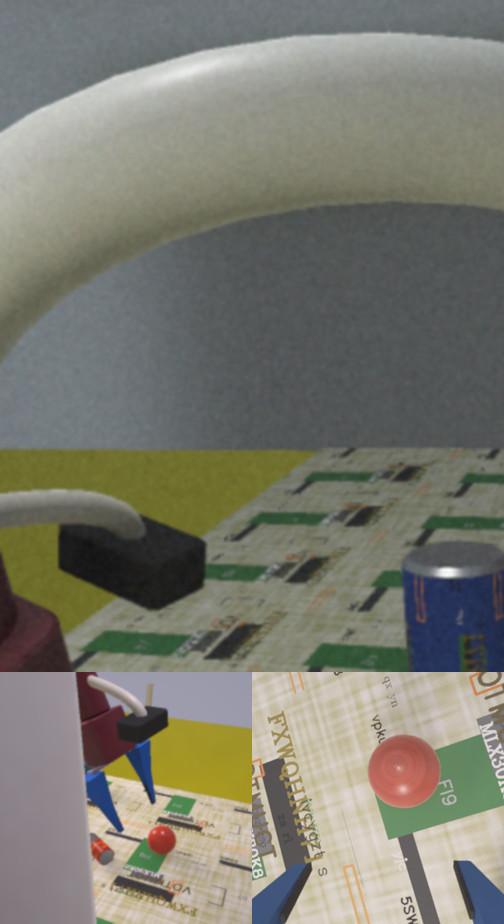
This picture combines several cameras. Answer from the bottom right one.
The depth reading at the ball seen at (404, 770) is 143 mm.
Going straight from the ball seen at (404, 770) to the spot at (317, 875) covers 105 mm.
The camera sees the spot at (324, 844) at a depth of 201 mm.
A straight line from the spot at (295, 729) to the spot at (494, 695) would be 140 mm long.
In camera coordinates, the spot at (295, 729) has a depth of 211 mm.
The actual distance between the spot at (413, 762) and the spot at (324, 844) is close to 95 mm.
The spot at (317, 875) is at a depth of 201 mm.
